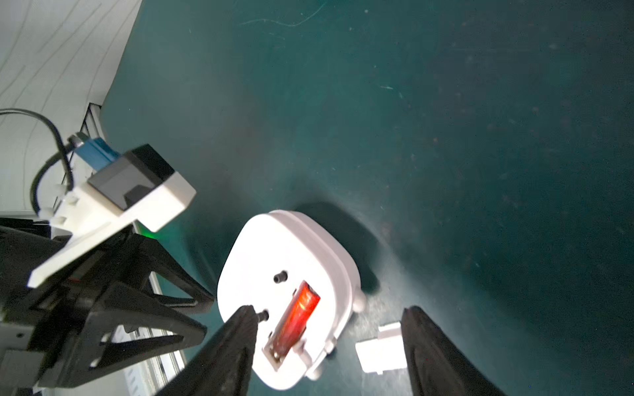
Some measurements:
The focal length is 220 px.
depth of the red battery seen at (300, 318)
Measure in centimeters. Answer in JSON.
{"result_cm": 13.4}

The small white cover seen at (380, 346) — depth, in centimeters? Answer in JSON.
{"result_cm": 14.9}

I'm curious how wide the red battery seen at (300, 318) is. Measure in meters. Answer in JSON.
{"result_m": 0.016}

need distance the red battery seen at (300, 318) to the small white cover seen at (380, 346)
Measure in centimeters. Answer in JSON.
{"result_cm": 6.0}

